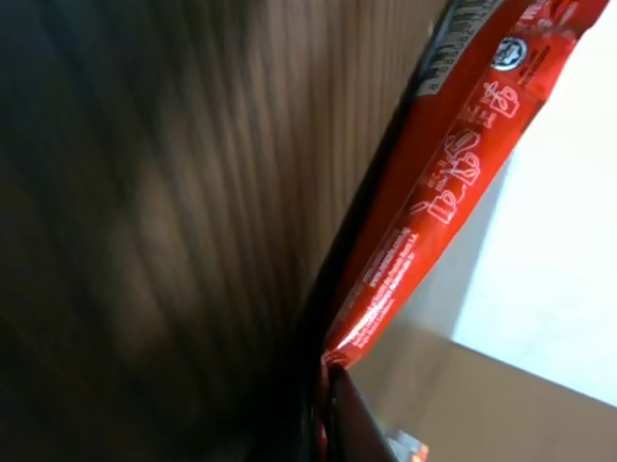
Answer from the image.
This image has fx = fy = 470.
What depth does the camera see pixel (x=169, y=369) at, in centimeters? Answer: 6.0 centimeters
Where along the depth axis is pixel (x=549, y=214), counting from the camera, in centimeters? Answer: 59.5 centimeters
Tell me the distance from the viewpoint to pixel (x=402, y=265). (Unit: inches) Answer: 3.8 inches
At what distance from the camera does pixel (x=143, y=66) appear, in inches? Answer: 1.6 inches
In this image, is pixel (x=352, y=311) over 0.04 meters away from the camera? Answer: yes
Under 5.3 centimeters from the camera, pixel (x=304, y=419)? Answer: no
